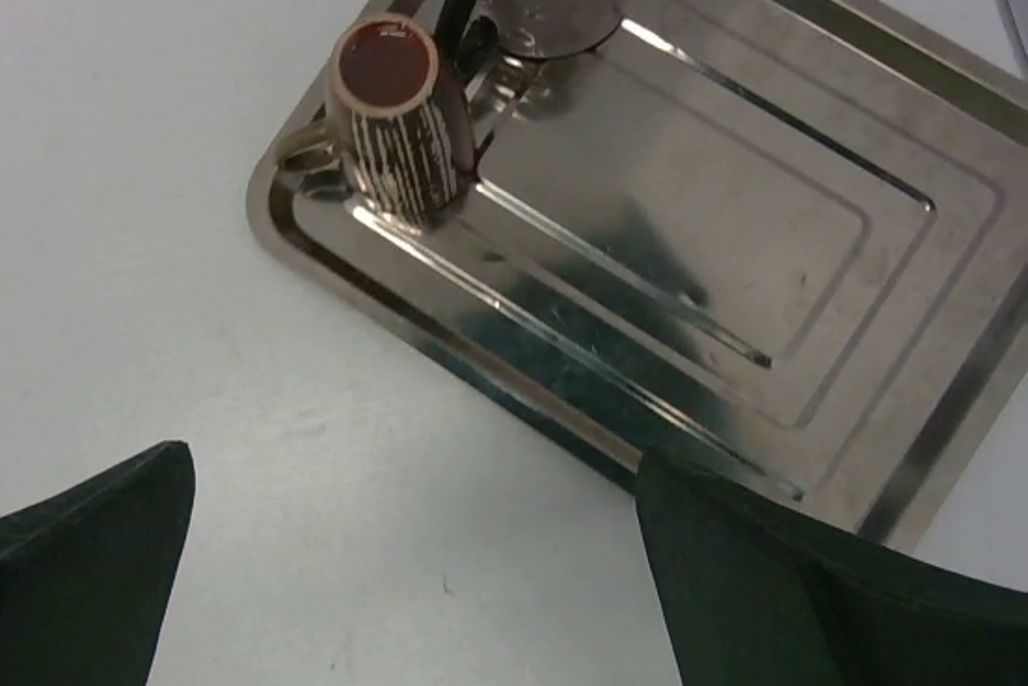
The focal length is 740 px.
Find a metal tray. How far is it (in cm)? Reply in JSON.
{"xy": [732, 248], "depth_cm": 34.5}
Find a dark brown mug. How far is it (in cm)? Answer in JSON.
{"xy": [397, 129], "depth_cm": 28.1}
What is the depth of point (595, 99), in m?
0.36
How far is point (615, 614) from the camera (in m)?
0.34
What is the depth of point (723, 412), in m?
0.34
